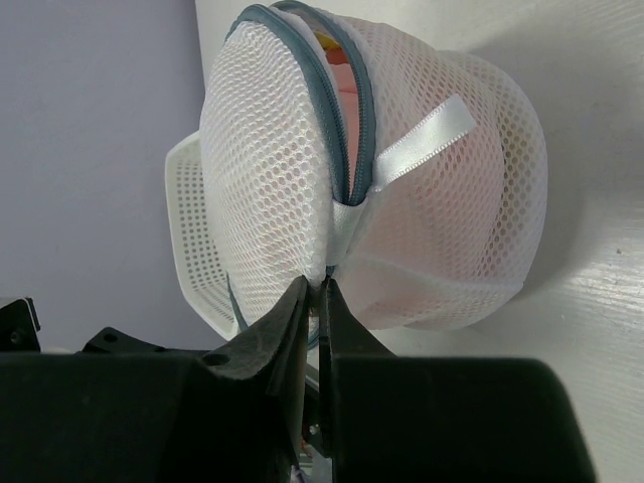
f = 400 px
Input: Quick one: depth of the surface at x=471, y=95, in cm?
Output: Looks like 16.2 centimetres.
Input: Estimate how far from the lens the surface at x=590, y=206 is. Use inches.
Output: About 7.2 inches from the camera.
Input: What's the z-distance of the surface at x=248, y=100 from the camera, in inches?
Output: The surface at x=248, y=100 sits about 6.1 inches away.
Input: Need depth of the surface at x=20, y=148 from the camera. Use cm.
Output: The surface at x=20, y=148 sits about 60.7 centimetres away.
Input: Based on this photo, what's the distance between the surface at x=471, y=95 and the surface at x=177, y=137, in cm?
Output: It comes to 67.4 centimetres.
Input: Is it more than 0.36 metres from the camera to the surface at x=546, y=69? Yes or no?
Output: No.
